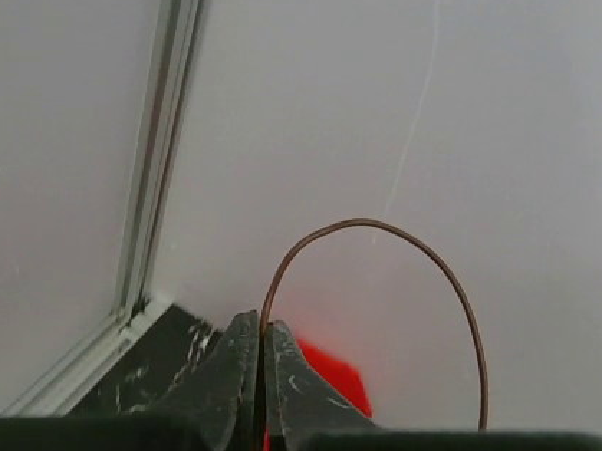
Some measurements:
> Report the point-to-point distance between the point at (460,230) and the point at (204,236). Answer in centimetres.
27.8
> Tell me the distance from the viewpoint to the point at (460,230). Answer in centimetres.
49.3
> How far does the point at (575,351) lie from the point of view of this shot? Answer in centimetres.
50.6
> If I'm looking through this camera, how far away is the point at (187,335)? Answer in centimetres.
12.7
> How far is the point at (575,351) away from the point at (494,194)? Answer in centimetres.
16.9
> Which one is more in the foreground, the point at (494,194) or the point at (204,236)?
point at (494,194)
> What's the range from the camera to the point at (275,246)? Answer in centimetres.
58.7
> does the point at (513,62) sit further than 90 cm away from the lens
no
